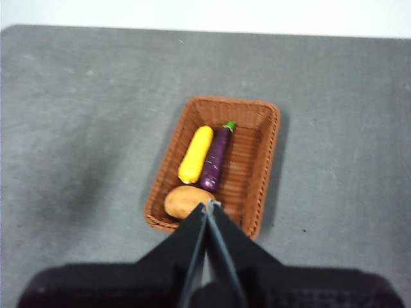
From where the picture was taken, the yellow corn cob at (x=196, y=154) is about fifty-four centimetres away.
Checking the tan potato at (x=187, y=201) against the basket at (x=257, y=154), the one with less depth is the tan potato.
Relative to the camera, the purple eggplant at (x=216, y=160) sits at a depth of fifty-three centimetres.
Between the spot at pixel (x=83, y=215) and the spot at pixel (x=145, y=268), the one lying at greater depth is the spot at pixel (x=83, y=215).
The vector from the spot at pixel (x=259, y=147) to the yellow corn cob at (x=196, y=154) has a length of thirteen centimetres.
